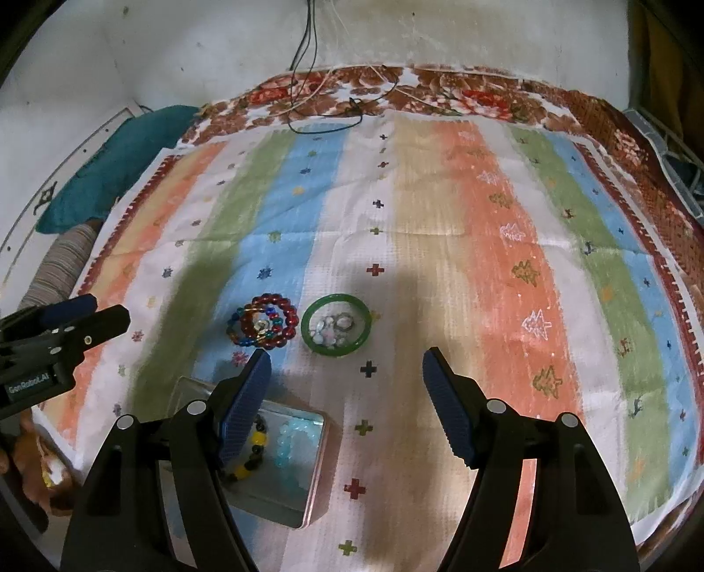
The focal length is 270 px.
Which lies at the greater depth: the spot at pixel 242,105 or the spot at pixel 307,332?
That would be the spot at pixel 242,105.
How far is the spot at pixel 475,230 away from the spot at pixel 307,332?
Around 24.6 cm.
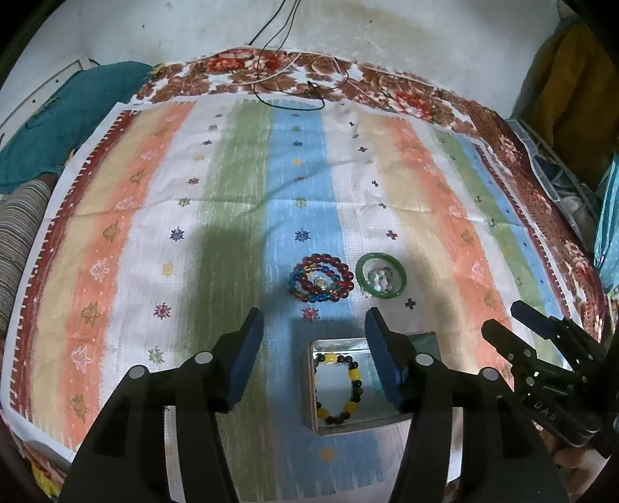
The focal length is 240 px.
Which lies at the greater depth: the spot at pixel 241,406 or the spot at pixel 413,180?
That would be the spot at pixel 413,180.
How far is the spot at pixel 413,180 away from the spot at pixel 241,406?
Around 49.8 cm.
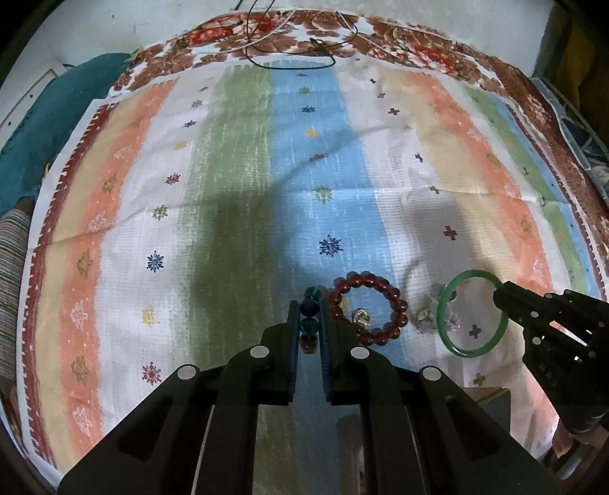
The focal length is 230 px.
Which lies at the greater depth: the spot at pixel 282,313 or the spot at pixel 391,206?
That would be the spot at pixel 391,206.
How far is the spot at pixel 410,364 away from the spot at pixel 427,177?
Around 22.3 cm.
